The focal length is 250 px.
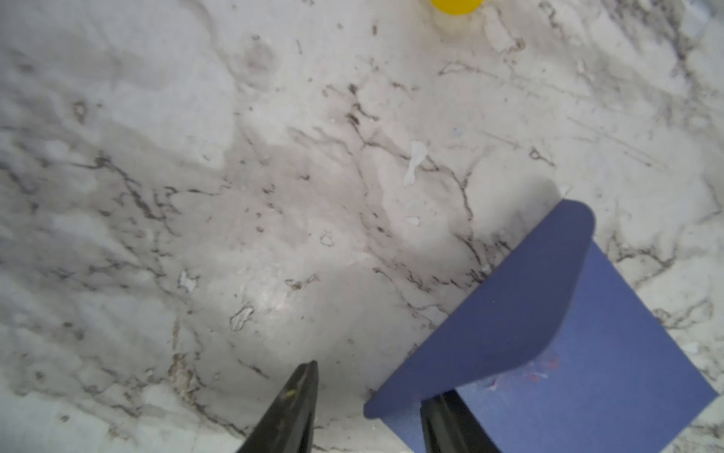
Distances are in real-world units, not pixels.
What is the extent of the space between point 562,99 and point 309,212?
0.11 metres

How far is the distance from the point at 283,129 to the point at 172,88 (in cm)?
4.0

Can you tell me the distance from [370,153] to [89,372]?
132 millimetres

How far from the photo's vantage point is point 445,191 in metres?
0.10

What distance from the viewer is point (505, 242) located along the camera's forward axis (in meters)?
0.10

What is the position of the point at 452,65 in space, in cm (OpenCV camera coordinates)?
(3.3, -5.8, 9.5)

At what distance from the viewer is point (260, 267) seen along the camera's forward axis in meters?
0.10

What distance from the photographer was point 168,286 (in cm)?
9.5

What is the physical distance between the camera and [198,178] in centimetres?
9.3

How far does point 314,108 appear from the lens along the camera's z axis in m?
0.09

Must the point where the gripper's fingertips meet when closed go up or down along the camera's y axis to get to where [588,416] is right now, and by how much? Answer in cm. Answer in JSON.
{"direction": "down", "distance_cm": 2.2}

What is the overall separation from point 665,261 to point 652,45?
8.2 cm

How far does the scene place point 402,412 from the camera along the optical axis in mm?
102

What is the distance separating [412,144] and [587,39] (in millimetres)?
77

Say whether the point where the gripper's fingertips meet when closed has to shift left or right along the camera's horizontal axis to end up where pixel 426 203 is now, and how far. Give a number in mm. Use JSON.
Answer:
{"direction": "right", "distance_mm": 24}

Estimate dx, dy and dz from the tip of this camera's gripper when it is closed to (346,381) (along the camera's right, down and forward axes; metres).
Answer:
(-0.008, 0.006, 0.006)

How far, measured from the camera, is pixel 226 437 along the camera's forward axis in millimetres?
101

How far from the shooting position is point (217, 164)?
0.305 ft

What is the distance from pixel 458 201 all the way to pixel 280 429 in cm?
8.8

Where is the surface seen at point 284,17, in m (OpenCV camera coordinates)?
(-0.029, -0.071, 0.090)

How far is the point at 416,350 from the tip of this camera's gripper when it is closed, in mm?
22

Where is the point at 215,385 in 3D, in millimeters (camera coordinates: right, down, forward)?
(-58, 57, 99)
